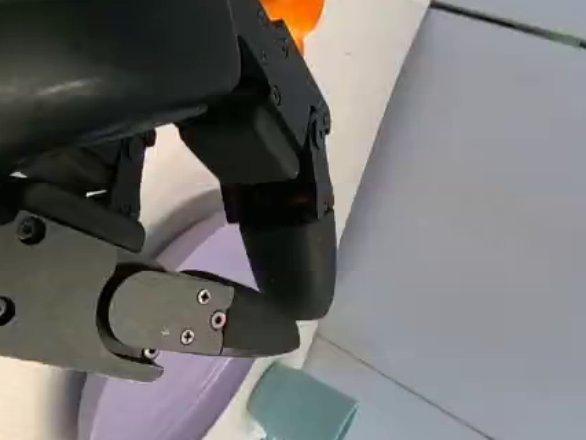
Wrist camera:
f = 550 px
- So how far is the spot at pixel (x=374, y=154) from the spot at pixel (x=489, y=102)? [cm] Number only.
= 12.3
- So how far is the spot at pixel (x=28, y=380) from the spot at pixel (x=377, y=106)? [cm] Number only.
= 40.0
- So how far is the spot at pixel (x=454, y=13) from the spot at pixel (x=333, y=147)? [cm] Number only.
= 19.5
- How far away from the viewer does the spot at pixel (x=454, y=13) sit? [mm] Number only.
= 537
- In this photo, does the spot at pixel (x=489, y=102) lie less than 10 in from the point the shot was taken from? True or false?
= false
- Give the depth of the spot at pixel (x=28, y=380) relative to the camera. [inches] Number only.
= 9.7
